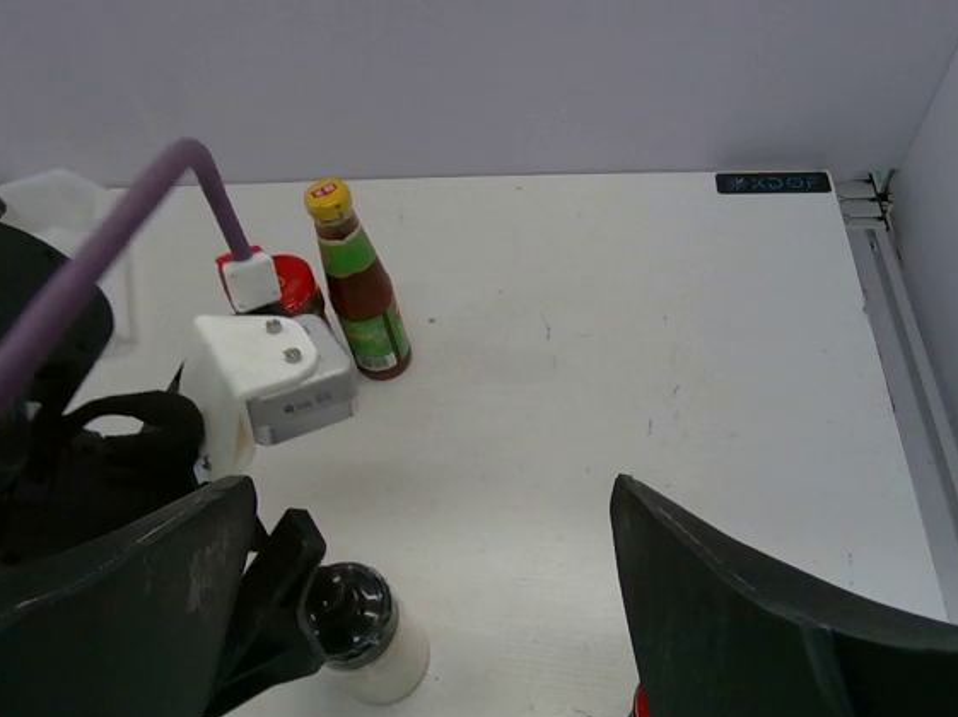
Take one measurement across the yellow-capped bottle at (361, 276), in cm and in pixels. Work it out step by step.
Actual size ≈ 4.7 cm
Edges: (328, 288), (384, 269)
Size in the image = √((384 - 328)² + (288 - 269)²) = 59 px
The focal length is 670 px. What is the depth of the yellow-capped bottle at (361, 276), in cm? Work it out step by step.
Distance from the camera = focal length × actual size / size in the image = 670 × 4.7 / 59 = 53.4 cm
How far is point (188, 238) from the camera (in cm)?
76.6
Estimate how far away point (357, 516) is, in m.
0.536
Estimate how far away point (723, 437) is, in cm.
53.0
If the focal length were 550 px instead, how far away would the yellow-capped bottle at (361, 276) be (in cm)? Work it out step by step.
Distance from the camera = focal length × actual size / size in the image = 550 × 4.7 / 59 = 43.8 cm
